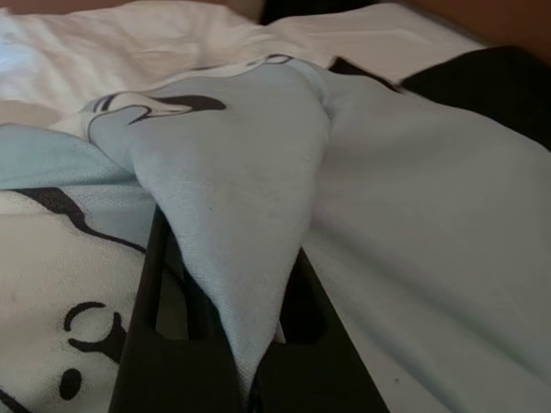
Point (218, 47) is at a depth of 1.42 metres.
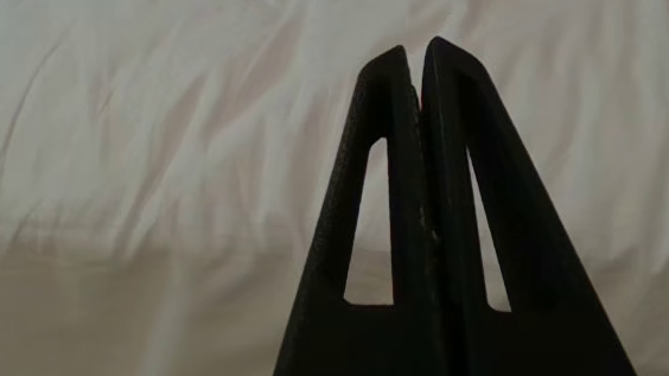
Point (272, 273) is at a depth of 0.38 metres.
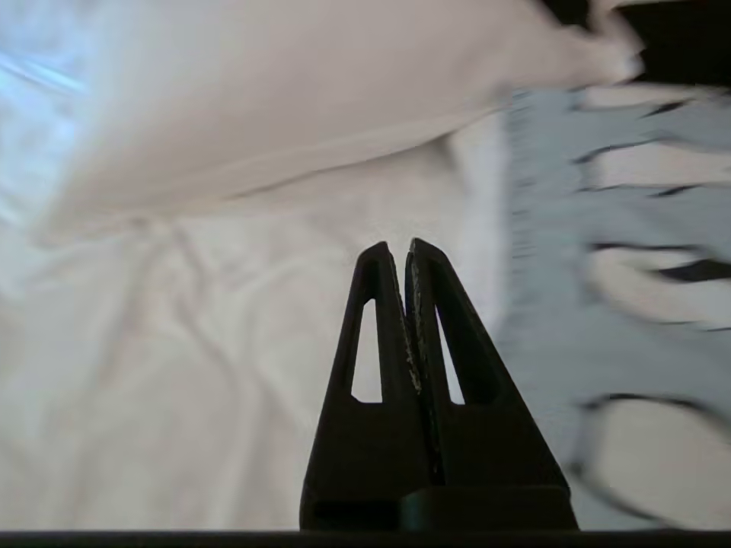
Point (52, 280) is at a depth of 0.57 metres.
